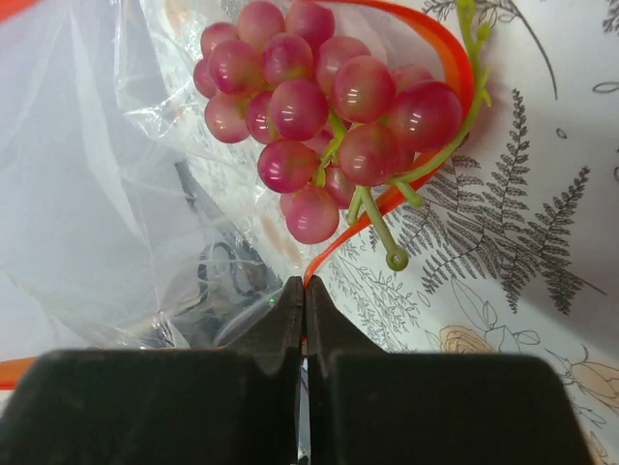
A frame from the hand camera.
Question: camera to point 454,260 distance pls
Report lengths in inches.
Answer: 6.1in

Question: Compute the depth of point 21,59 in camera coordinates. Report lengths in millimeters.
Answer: 413mm

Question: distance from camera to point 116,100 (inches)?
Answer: 19.0in

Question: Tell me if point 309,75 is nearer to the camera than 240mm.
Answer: yes

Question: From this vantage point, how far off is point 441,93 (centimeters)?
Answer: 9.5cm

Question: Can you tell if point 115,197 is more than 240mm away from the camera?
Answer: yes

